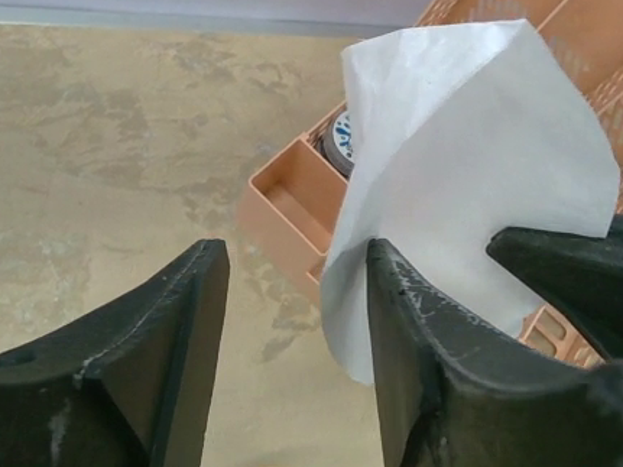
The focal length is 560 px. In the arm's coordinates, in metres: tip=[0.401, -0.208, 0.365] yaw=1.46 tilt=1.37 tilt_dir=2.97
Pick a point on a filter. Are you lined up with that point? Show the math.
Filter: pixel (476, 153)
Going straight down, the gripper lands at: (180, 404)
Gap right in the picture ≈ 0.037 m
Gap up in the picture ≈ 0.017 m
Picture right, in the arm's axes = (cos(yaw), sin(yaw)) = (cos(1.46), sin(1.46)) = (0.111, 0.994)
Picture up, in the arm's axes = (-sin(yaw), cos(yaw)) = (-0.994, 0.111)
Move = gap right × picture right + gap up × picture up = 0.037 × (0.111, 0.994) + 0.017 × (-0.994, 0.111) = (-0.013, 0.039) m
New position = tip + move = (0.401, -0.208) + (-0.013, 0.039) = (0.388, -0.169) m
Distance to move = √((-0.013)² + 0.039²) = 0.041 m
Lined up (within 0.02 m)? 0.041 ≥ 0.02, so no
